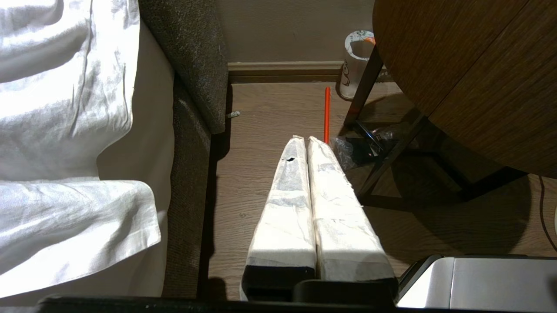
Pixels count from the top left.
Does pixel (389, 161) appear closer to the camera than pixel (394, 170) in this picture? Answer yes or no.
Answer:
yes
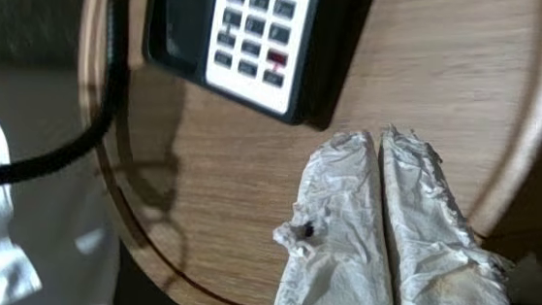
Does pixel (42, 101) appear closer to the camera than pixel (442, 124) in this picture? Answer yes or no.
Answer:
no
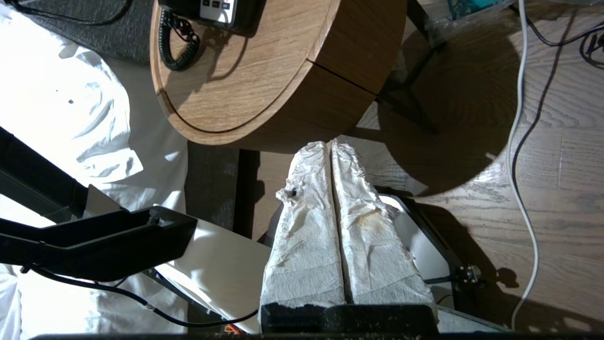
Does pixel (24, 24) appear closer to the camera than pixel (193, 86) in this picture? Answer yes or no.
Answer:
no
